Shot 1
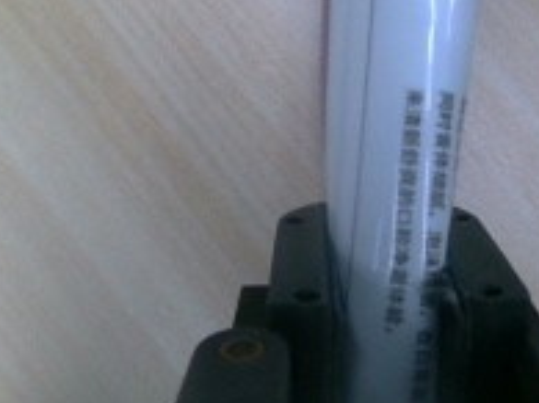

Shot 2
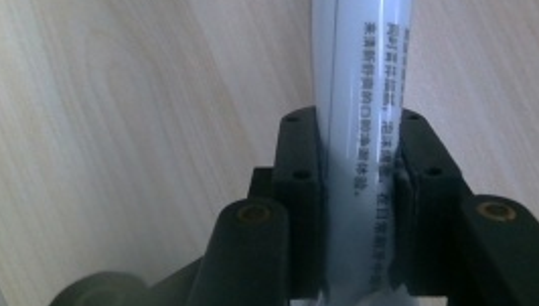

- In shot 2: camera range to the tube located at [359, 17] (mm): 74
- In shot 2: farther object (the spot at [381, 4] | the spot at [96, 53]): spot at [96, 53]
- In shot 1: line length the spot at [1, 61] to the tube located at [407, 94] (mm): 85
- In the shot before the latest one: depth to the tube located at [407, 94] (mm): 75
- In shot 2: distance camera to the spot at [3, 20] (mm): 165
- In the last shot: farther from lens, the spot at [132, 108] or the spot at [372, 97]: spot at [132, 108]
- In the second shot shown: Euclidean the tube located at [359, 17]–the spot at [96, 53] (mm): 120
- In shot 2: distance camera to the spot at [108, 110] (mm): 167
